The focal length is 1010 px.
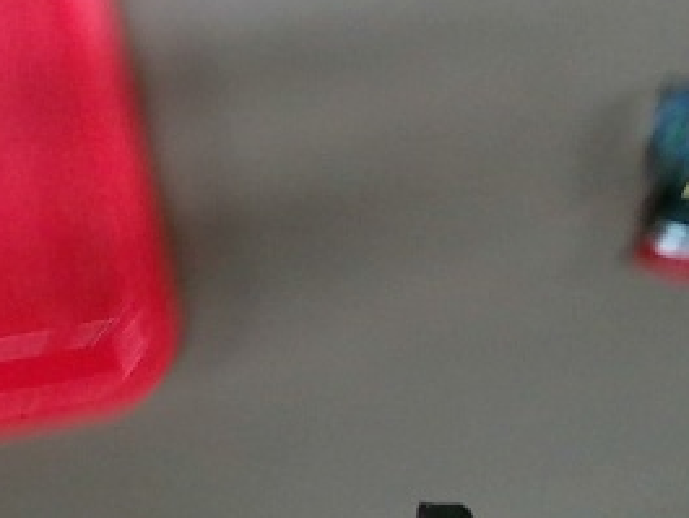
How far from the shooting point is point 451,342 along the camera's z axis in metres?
0.47

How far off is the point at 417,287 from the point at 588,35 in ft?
0.43

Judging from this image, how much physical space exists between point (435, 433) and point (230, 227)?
0.14 meters

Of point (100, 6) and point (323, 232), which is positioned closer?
point (100, 6)

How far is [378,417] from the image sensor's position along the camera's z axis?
1.577ft

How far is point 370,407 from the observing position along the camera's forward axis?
47.8 cm

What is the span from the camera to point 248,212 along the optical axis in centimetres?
43.5

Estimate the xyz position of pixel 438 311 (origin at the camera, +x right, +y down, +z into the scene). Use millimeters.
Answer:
(40, 22, 467)

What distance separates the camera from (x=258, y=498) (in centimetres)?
48.5

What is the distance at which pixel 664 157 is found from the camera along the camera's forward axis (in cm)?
44.4

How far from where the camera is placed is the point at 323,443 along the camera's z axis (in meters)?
0.48

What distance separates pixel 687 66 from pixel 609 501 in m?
0.21

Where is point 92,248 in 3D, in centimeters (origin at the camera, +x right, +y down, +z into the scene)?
(-10.9, -0.4, 42.6)

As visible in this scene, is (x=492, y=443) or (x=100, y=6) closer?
(x=100, y=6)

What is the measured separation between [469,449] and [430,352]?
53 mm

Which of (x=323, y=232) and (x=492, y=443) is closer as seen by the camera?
(x=323, y=232)

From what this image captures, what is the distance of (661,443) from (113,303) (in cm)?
26.5

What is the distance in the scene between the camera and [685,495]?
523 millimetres

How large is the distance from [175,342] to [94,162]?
9.0 cm

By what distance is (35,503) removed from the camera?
0.47 meters

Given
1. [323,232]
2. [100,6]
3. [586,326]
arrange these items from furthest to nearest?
[586,326] > [323,232] > [100,6]

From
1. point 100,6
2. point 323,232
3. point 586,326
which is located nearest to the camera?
point 100,6

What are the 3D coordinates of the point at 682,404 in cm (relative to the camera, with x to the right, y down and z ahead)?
(15.3, 6.5, 50.5)
